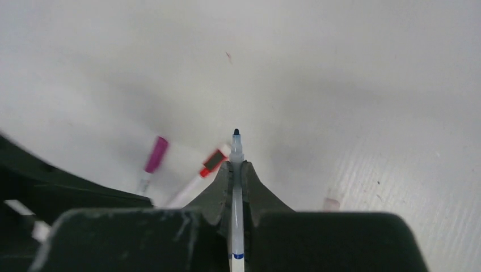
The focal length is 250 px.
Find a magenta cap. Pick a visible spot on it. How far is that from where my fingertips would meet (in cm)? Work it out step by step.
Where the fingertips would meet: pixel (238, 167), depth ≈ 14.9 cm
Magenta cap: pixel (161, 145), depth ≈ 27.1 cm
Forward = object depth − fingertip depth = 27.1 − 14.9 = 12.2 cm
Right of the fingertips ≈ -8.7 cm
Down from the fingertips ≈ -0.9 cm
Distance = √(forward² + right² + down²) = √(12.2² + (-8.7)² + (-0.9)²) = 15.0 cm
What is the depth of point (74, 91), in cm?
32.5
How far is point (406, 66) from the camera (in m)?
0.209
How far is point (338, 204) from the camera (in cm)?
22.0
